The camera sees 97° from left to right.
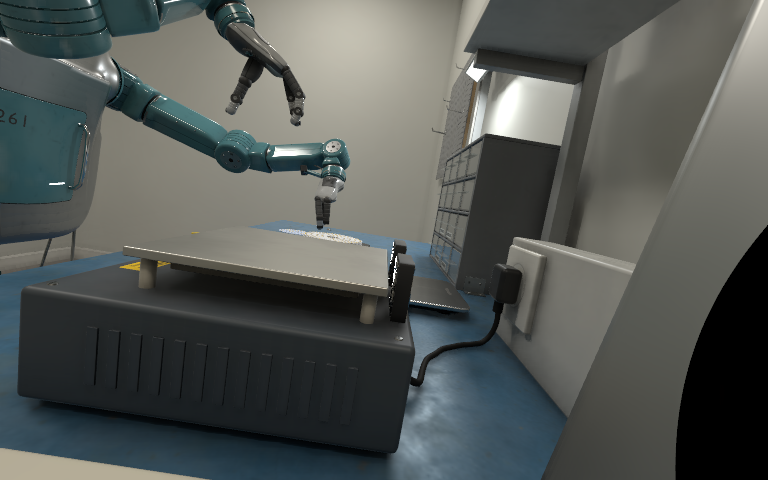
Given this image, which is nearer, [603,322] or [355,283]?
[355,283]

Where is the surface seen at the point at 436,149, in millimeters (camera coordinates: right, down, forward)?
(428, -737, 2757)

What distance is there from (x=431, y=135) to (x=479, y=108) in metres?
1.490

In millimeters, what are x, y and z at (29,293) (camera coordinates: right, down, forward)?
(-192, 29, 184)

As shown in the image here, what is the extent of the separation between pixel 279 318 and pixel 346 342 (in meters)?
0.043

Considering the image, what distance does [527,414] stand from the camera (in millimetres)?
270

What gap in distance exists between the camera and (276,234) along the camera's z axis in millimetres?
339

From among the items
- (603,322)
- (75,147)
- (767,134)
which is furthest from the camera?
(75,147)

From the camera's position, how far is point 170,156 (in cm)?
277.7

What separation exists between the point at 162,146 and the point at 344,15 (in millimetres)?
1803

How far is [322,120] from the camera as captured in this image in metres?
2.736

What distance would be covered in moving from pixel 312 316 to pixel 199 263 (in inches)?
2.91

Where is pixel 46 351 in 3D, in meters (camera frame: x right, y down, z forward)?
(-0.187, 0.062, 0.187)

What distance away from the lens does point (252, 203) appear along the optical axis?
2818mm

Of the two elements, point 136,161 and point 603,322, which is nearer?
point 603,322

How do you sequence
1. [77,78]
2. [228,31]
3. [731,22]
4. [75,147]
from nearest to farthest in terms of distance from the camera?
[731,22]
[228,31]
[77,78]
[75,147]

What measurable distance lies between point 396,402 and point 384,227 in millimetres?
2653

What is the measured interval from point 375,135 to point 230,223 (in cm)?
141.3

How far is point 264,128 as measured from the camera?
2.746 metres

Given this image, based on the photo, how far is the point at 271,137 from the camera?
275.4 centimetres

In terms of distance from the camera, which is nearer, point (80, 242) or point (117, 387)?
point (117, 387)

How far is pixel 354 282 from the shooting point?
8.00 inches

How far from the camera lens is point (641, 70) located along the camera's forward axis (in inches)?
19.59
